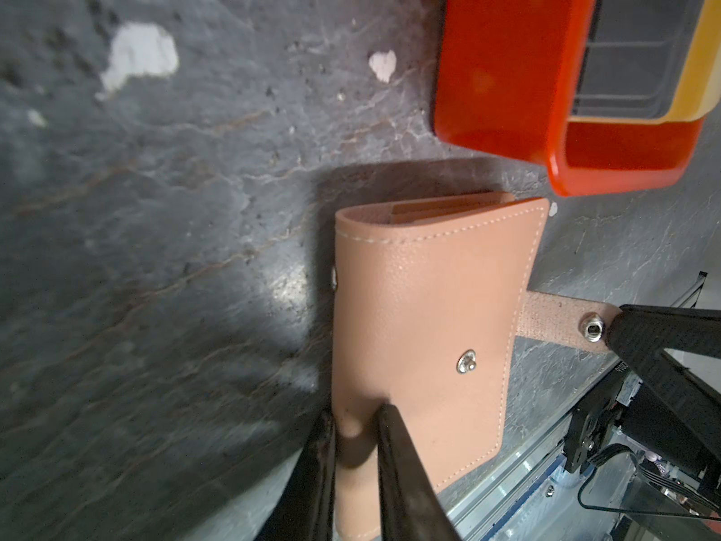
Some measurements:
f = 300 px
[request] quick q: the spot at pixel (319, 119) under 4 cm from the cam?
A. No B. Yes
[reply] A
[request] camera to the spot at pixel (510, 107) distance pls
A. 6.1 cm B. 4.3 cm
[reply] A
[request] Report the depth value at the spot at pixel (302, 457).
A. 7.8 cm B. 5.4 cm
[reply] A
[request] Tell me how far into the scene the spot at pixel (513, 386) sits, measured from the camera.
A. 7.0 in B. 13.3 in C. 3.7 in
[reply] A
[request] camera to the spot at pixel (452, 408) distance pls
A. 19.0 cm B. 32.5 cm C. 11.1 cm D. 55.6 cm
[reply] C
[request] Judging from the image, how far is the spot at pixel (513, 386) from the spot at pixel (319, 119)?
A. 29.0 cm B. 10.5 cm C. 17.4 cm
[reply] C
